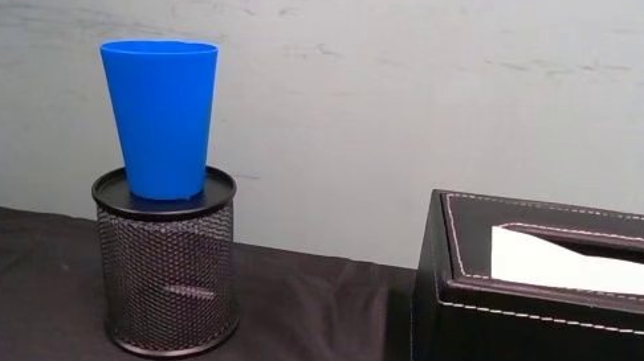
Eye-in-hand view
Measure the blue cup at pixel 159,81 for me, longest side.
9.4 cm.
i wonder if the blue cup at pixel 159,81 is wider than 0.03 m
Yes.
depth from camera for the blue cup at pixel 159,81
25.9 cm.
